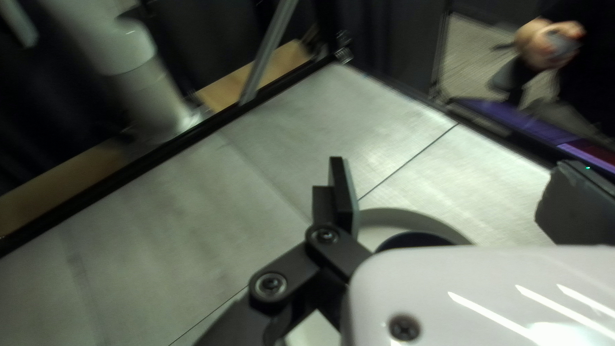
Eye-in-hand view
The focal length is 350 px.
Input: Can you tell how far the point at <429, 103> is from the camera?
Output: 62.6 centimeters
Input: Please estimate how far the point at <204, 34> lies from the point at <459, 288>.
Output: 108.3 centimeters
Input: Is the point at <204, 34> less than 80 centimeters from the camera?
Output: nope
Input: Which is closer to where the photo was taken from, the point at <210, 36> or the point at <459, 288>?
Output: the point at <459, 288>
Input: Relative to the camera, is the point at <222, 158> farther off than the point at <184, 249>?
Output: yep
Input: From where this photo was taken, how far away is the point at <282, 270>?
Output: 10.0 centimeters
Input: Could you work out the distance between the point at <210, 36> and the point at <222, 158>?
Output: 57.5 centimeters
